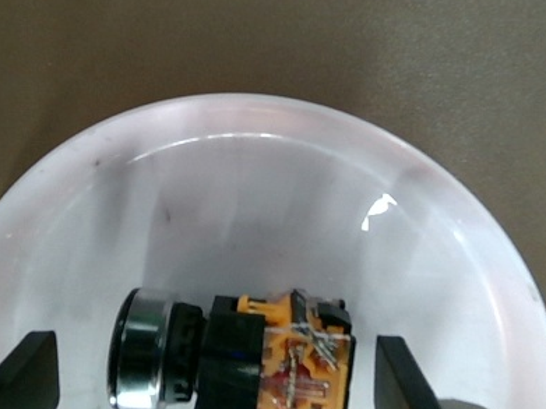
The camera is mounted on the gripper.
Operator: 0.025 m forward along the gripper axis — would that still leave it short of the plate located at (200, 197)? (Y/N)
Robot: N
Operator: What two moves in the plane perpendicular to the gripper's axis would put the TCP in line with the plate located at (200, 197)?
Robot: 0.007 m left, 0.044 m up
